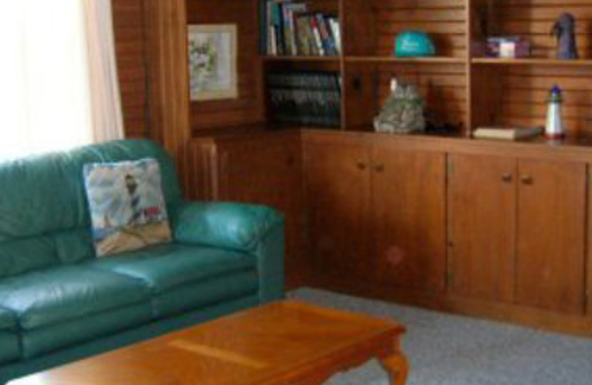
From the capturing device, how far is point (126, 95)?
19.4ft

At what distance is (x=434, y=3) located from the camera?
608 cm

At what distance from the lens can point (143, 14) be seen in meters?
5.95

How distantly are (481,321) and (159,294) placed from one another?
67.0 inches

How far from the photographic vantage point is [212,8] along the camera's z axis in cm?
616

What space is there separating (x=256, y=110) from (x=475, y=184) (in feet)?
4.73

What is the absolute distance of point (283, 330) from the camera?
13.4 ft

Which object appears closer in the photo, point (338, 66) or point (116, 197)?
point (116, 197)

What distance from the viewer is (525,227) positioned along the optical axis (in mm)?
5442

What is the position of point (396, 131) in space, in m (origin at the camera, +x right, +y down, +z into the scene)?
(0.50, -0.31, 5.89)

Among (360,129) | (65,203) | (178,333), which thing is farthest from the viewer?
(360,129)

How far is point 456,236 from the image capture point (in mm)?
5696

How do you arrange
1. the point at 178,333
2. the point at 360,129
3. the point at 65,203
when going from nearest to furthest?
the point at 178,333 → the point at 65,203 → the point at 360,129

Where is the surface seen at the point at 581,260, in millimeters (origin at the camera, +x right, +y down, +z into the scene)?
(1275, 301, 5290)

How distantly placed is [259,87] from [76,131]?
49.5 inches

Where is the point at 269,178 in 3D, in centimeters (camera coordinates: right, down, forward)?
(-14, -7, 601)

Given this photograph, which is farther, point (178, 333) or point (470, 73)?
point (470, 73)

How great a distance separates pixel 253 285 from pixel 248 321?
90 cm

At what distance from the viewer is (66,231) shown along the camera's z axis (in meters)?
5.13

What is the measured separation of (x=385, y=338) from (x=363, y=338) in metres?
0.11

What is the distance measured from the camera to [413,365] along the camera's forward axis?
4.98m

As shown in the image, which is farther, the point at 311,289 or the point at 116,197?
the point at 311,289

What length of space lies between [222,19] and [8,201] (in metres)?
1.80
